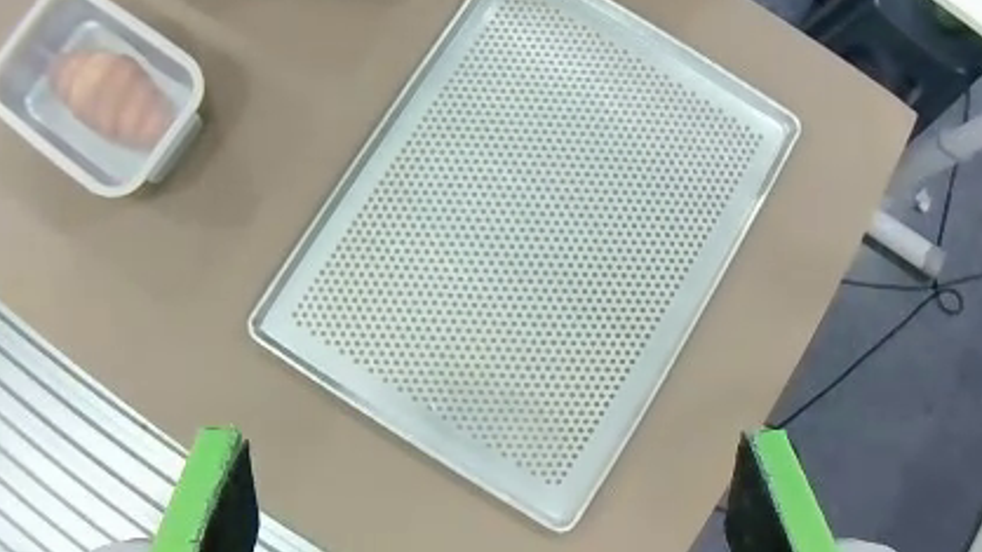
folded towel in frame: No
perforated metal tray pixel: x=522, y=231
